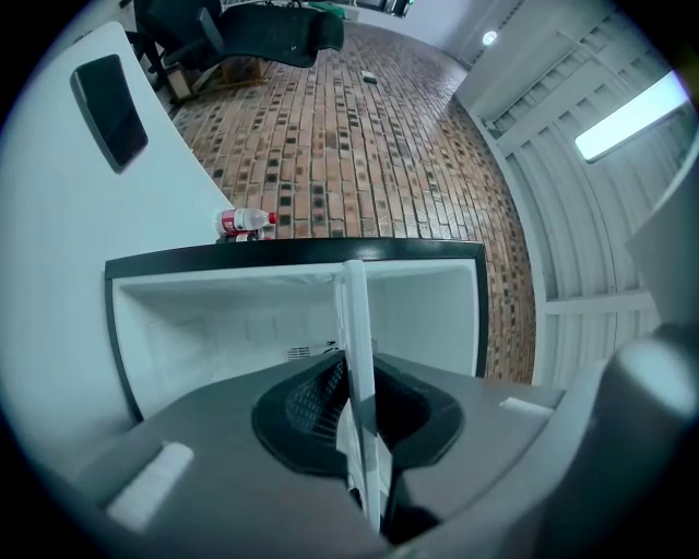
The camera is separated from pixel x=406, y=149 by 69.4 cm.
The camera is separated from pixel x=430, y=349 by 21.2 cm.
The camera is separated from pixel x=328, y=201 by 56.9 cm.
The camera is separated from pixel x=359, y=144 by 63.7 cm.
The camera is separated from pixel x=345, y=189 by 59.0 cm.
The camera is separated from pixel x=494, y=330 by 65.8 cm.
A string stretched from pixel x=494, y=330 to pixel x=406, y=149 would measure 103.0 cm.
The range from the camera to pixel x=480, y=311 is 16.4 cm.
